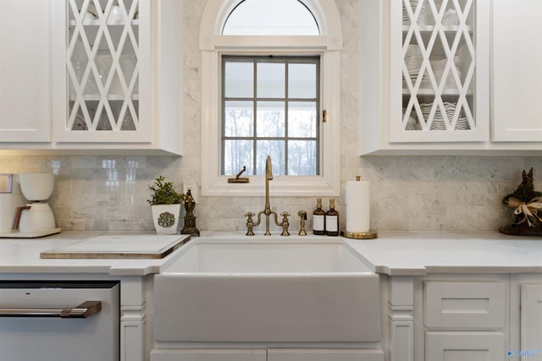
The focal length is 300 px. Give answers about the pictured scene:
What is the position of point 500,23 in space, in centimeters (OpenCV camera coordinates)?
(108, -74, 142)

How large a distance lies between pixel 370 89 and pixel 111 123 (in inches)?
51.5

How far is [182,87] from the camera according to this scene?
177cm

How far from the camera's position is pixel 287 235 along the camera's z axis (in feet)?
5.46

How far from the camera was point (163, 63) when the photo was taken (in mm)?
1461

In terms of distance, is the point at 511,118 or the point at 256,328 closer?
the point at 256,328

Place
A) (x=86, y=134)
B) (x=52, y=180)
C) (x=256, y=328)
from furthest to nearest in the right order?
1. (x=52, y=180)
2. (x=86, y=134)
3. (x=256, y=328)

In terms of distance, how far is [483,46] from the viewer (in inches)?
56.0

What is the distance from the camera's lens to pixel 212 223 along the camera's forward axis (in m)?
1.79

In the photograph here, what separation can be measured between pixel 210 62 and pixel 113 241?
1109 millimetres

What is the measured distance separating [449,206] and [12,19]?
2465mm

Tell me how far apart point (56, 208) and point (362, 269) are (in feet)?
5.67

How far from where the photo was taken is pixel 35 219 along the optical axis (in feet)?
5.27

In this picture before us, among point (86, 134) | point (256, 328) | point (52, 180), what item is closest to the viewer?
point (256, 328)

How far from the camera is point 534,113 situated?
56.1 inches

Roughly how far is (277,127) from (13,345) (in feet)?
5.11

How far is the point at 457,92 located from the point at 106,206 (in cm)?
198

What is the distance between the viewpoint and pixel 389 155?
1737 millimetres

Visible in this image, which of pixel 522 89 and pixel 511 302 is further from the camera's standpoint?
pixel 522 89

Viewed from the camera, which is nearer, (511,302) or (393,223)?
(511,302)

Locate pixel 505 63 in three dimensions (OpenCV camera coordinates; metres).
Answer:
(1.11, -0.55, 1.42)

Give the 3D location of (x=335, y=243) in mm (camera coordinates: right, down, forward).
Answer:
(342, 331, 1591)

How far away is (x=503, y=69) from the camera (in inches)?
56.0
